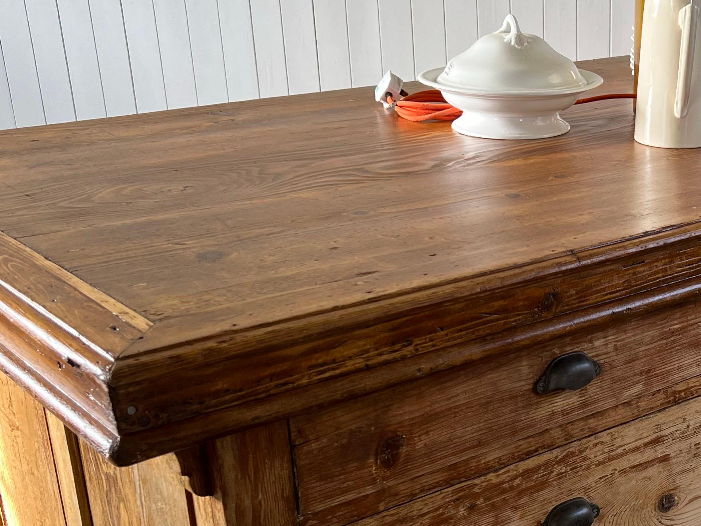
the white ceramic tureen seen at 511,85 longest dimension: 0.8ft
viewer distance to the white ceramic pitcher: 7.0ft
